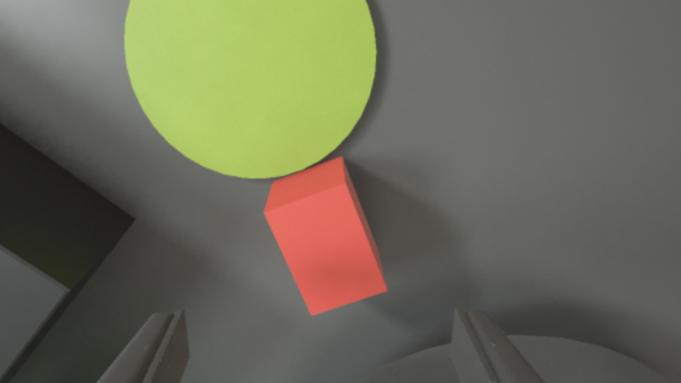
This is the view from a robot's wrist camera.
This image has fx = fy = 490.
If the gripper moves 20 mm in the direction it points, is it still short of the block at (324, 236), or not? -> Yes
With depth held fixed, what translation aligns the gripper with pixel (374, 336)? Measure in millimeters. -> right 24 / down 50
Distance of the coaster at (250, 47) from the gripper fingertips? Measure in millimeters. Just the number. -> 98
In the approach direction, what's the distance between the fingertips and pixel (374, 336)? Measure in millimeters. Just the number. -> 66
Estimate the distance from the fingertips to pixel (674, 291). Measure in millimeters. Just the number. -> 166
How far apart sideways are the gripper tips and the block at (324, 236), and in what direction? Measure in millimeters. -> right 2
On the wrist camera, does the arm need to shift up or down to be pointed dead at the block at (324, 236)? -> up
